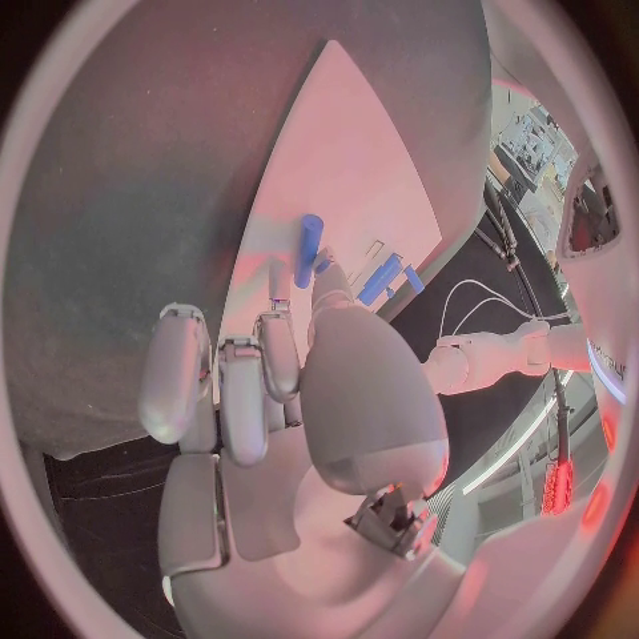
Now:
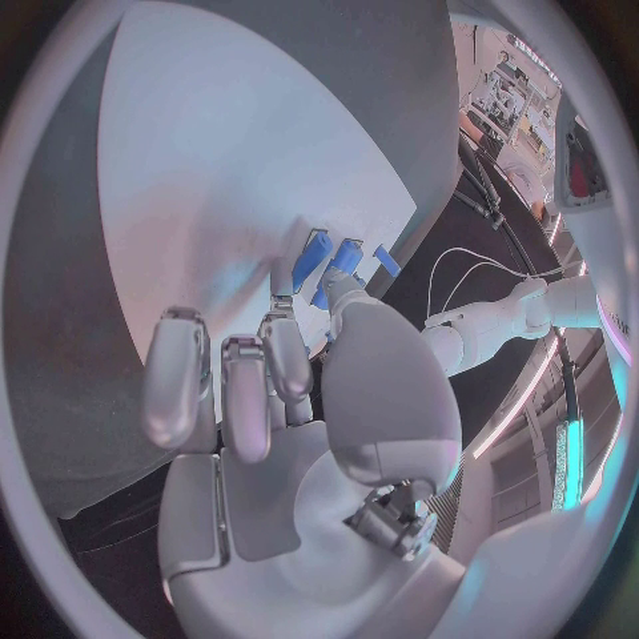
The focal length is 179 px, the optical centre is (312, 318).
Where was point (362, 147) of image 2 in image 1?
[416, 187]
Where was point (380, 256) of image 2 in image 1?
[408, 273]
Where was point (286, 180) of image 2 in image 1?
[370, 200]
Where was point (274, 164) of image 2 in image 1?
[368, 188]
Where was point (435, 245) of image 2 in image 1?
[454, 274]
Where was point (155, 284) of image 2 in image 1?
[273, 242]
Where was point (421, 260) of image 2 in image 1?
[438, 285]
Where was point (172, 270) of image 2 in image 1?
[288, 237]
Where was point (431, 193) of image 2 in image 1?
[456, 226]
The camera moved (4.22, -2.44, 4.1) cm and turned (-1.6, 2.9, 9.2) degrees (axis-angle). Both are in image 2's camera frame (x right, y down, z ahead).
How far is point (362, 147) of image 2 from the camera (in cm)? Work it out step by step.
Same point in image 1: (416, 187)
Lens distortion: too large to triangulate
Depth by eye: about 10.5 cm
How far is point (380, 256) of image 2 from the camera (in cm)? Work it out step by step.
Same point in image 1: (408, 273)
Lens distortion: too large to triangulate
Depth by eye: about 23.9 cm
